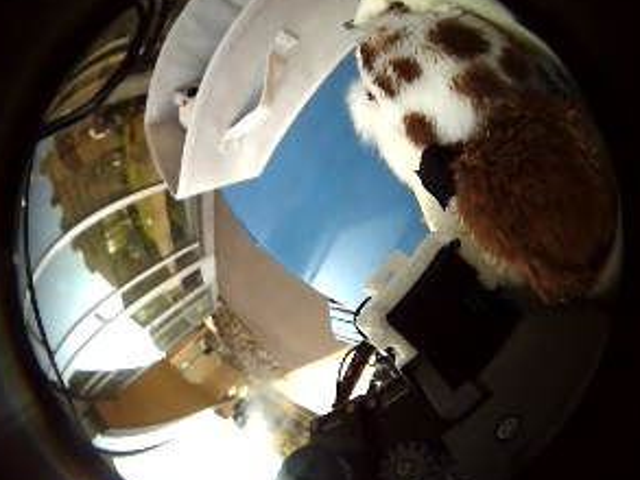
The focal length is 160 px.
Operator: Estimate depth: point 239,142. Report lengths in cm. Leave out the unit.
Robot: 18.1
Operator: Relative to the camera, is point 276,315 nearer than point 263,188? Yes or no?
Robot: No.
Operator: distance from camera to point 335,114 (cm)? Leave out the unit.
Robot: 18.7
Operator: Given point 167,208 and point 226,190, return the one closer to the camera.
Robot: point 226,190
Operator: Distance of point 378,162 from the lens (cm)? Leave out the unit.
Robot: 19.3
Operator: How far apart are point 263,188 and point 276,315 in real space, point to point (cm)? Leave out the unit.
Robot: 238.8
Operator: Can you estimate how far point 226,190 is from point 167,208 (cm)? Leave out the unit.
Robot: 175.6
